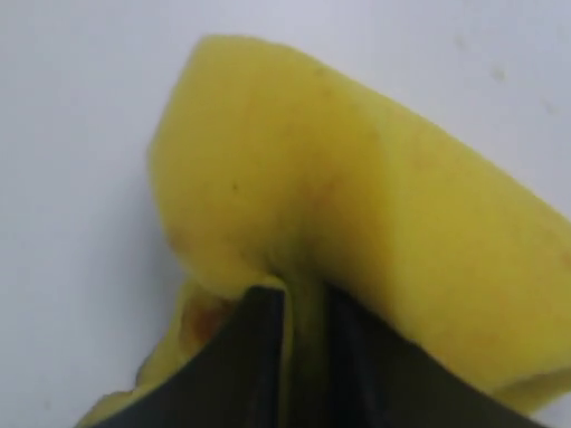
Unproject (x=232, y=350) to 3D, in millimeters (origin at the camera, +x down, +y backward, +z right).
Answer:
(20, -83, -8)

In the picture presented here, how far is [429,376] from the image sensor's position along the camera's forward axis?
76 mm

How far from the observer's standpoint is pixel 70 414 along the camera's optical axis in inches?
5.84

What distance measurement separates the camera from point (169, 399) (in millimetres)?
69

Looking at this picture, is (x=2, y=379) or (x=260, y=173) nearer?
(x=260, y=173)

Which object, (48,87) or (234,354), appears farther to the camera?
(48,87)

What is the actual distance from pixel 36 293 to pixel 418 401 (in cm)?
11.8

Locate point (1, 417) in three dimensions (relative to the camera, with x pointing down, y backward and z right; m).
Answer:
(0.054, -0.153, -0.076)

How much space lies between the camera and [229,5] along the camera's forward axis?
142 mm

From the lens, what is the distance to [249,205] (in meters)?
0.117

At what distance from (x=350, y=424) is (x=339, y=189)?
45mm

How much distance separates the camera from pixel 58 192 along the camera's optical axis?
0.151m

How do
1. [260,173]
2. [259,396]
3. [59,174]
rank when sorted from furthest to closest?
[59,174]
[260,173]
[259,396]

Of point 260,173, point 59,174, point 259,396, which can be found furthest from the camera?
point 59,174

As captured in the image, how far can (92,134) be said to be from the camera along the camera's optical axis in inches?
5.89

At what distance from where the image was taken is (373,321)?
0.093 meters

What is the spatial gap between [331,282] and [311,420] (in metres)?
0.028

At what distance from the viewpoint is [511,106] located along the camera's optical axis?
12.6 cm

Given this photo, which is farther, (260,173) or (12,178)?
(12,178)

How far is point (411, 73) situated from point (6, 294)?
0.122 metres

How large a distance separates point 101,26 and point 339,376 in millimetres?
111

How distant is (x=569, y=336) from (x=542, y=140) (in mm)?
44

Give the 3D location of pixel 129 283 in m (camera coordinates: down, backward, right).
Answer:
(0.018, -0.146, -0.041)
